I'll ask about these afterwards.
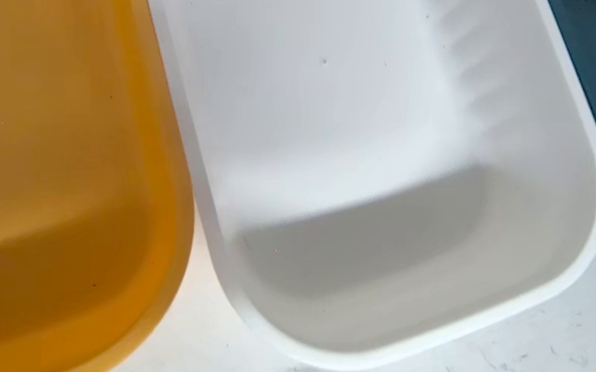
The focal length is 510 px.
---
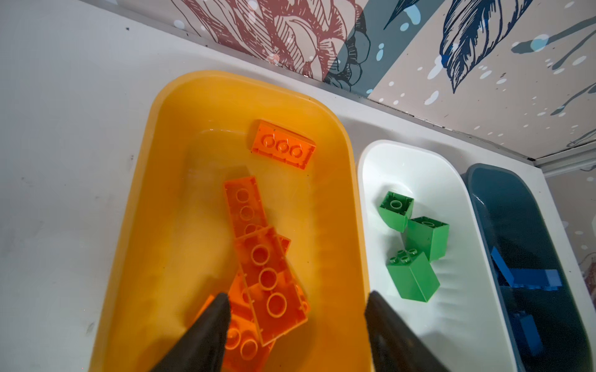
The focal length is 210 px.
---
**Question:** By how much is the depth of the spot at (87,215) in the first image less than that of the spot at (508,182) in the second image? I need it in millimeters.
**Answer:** 93 mm

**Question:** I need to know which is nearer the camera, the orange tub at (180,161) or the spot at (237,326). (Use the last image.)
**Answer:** The spot at (237,326)

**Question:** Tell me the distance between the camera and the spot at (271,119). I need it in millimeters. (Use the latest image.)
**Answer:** 213 mm

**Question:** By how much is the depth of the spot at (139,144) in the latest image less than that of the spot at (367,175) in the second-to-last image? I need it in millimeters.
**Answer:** 68 mm

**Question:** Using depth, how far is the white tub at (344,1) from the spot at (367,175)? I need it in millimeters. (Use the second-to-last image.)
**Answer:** 88 mm

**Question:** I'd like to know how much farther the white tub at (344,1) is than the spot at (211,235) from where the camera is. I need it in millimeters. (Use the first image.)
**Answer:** 91 mm

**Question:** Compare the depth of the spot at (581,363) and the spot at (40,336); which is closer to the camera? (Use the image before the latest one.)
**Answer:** The spot at (40,336)

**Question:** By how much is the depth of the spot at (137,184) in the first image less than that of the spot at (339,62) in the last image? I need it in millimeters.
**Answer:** 79 mm

